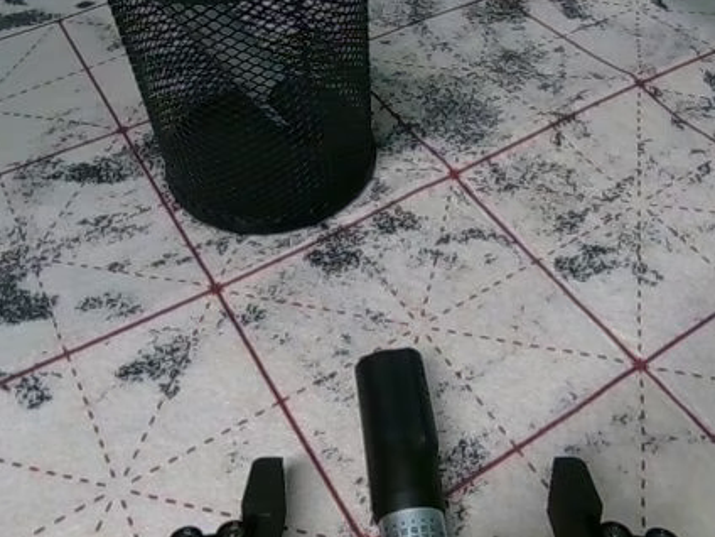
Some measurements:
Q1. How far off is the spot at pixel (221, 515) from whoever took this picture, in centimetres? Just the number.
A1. 18.0

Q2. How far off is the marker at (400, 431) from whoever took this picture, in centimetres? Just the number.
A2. 17.3

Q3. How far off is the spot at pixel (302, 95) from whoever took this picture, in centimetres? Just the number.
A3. 20.6

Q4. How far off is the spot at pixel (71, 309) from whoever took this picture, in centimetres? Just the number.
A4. 22.4

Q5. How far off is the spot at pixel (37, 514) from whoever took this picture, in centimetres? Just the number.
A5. 18.2

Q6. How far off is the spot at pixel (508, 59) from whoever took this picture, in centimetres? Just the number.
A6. 30.1

